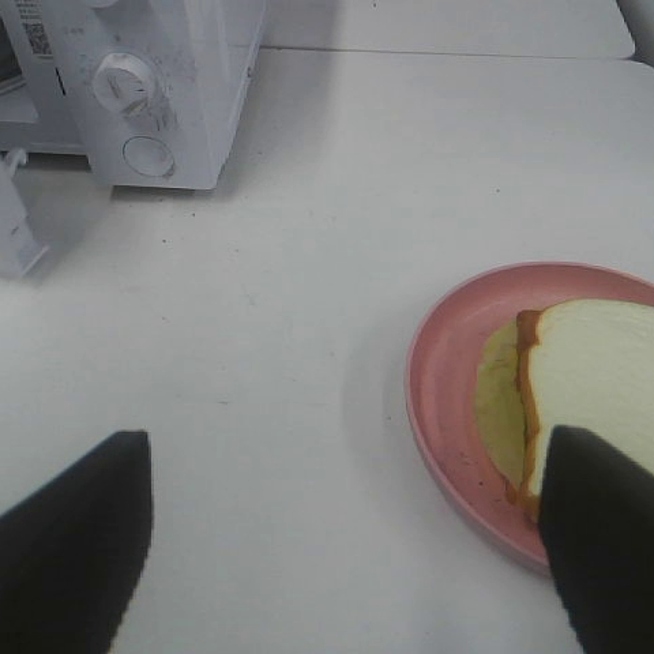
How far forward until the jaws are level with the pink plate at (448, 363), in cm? 27.1 centimeters
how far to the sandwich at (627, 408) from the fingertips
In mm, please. 268 millimeters
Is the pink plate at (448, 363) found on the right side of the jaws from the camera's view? Yes
